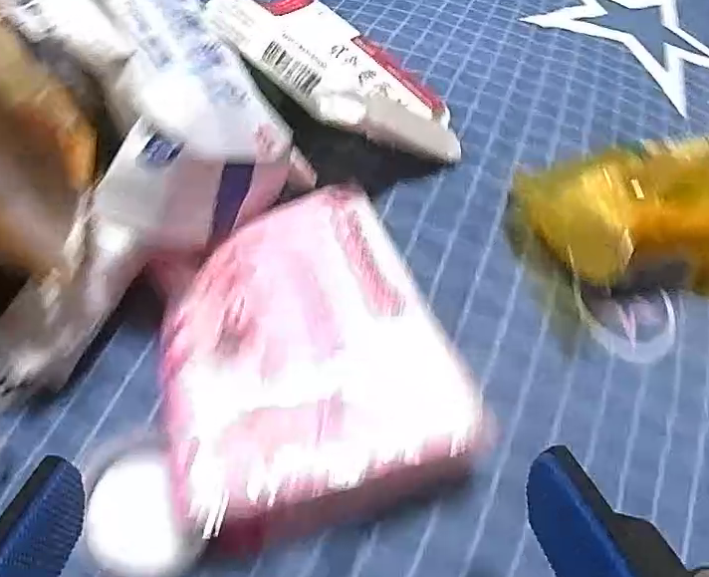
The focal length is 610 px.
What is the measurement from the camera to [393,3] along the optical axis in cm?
28.3

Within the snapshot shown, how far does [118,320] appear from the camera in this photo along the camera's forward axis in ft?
0.552

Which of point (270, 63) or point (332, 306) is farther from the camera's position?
point (270, 63)

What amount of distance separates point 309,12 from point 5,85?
0.115 meters

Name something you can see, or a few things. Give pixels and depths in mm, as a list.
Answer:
- pink packet [313, 363]: 141 mm

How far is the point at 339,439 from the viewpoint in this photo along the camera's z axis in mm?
129

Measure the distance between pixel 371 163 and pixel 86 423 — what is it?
126mm

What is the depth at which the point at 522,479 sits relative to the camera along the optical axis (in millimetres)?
145

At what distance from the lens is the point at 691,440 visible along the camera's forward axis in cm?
15.2

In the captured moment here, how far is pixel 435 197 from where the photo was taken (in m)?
0.201

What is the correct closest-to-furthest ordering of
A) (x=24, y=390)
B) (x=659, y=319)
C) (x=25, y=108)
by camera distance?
1. (x=25, y=108)
2. (x=24, y=390)
3. (x=659, y=319)

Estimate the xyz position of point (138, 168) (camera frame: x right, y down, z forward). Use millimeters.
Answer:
(-52, -29, 141)

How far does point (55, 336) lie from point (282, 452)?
0.070 meters

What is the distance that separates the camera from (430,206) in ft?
0.653

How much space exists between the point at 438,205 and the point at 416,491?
96mm

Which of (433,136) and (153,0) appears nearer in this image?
(153,0)

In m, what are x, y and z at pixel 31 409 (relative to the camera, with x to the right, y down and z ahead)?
(-0.089, 0.033, 0.150)

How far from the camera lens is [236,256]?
0.163m
